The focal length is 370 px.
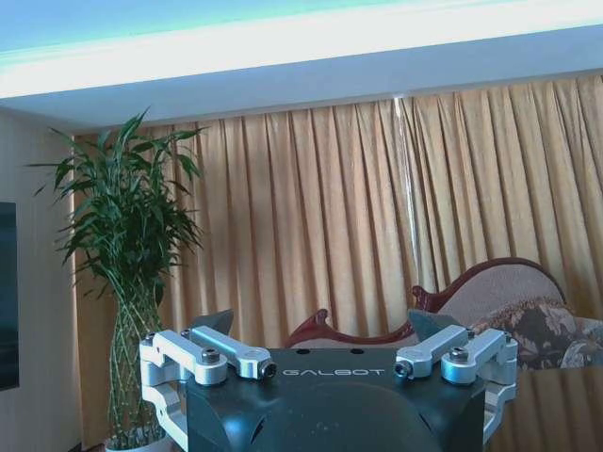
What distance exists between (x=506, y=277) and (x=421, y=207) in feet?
2.667

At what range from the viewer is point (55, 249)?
8.398 ft

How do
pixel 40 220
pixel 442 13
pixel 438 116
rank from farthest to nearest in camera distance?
pixel 438 116
pixel 40 220
pixel 442 13

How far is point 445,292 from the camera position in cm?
213.7

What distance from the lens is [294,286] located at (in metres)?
2.690

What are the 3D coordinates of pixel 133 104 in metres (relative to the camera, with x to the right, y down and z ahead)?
(-1.074, -0.797, 2.338)

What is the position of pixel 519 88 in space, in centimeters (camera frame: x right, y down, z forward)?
(165.0, -108.1, 280.5)

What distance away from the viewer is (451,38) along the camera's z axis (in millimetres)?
1991

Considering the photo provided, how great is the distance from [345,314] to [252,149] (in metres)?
1.408

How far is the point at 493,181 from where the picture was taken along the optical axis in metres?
2.730

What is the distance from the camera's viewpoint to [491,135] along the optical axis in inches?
109.22

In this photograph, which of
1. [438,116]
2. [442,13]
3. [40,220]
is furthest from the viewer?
[438,116]

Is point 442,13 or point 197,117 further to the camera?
point 197,117

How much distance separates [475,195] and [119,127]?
103.80 inches

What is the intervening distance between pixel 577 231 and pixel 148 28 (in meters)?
3.089

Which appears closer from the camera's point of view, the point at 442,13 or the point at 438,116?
the point at 442,13

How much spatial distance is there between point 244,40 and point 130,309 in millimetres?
1605

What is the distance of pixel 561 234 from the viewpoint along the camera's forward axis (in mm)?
2691

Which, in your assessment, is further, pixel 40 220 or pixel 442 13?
pixel 40 220

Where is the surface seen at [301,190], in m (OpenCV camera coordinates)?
(-0.007, -0.299, 2.767)

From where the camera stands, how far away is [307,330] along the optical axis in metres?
2.125

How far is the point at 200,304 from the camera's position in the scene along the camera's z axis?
2.696 m

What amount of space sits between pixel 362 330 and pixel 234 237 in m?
1.143
